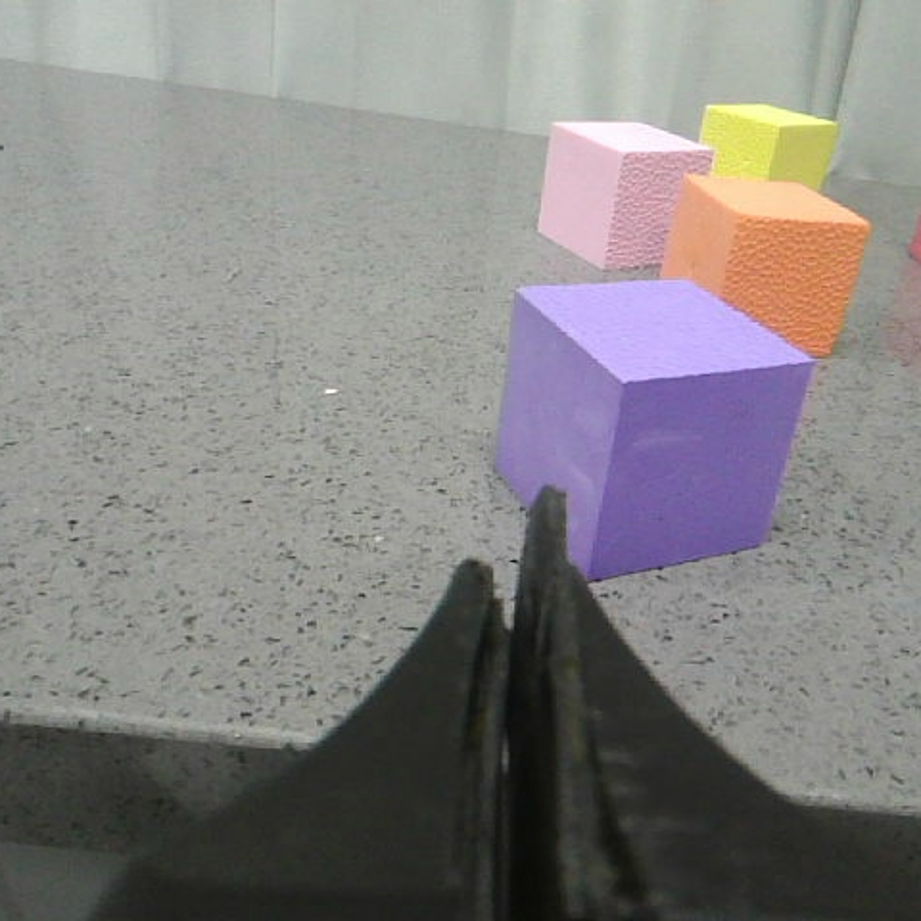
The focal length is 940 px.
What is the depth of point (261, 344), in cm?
34.7
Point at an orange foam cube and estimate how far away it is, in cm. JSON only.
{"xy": [776, 248], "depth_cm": 37.6}
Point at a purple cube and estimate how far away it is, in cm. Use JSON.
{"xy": [651, 403], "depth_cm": 22.6}
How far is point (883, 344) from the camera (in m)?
0.432
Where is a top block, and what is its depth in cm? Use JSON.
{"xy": [613, 177], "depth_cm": 45.8}
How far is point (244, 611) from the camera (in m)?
0.219
